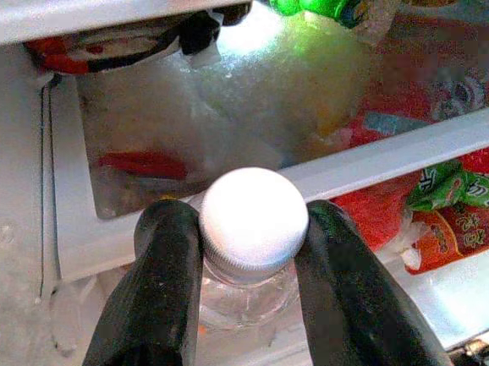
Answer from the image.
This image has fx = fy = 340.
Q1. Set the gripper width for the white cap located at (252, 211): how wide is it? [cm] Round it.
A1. Something like 3cm.

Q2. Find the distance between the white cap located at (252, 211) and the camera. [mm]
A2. The camera is 89mm from the white cap located at (252, 211).

